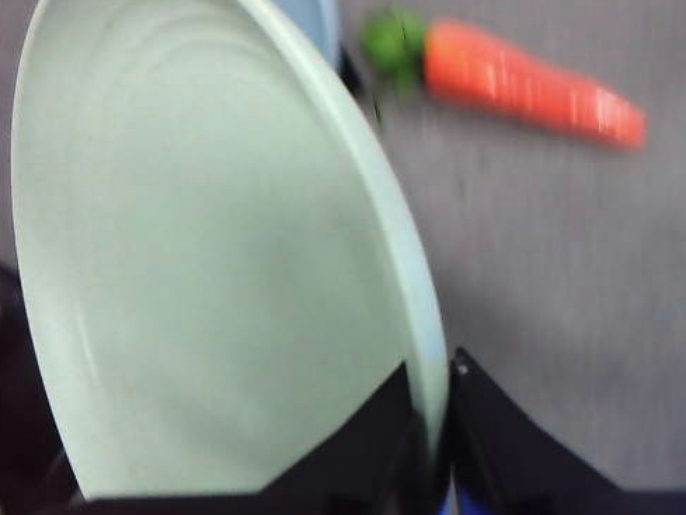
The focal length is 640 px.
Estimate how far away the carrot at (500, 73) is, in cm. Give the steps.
Physical span ~ 18.5 cm
Opposite edges: (362, 35), (641, 113)
Span in the image = sqrt((641 - 362)**2 + (113 - 35)**2) = 290 px
Depth = focal length * physical span / span in the image = 640 * 18.5 / 290 = 40.8 cm
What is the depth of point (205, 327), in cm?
18.0
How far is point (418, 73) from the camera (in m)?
0.414
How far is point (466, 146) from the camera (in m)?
0.398
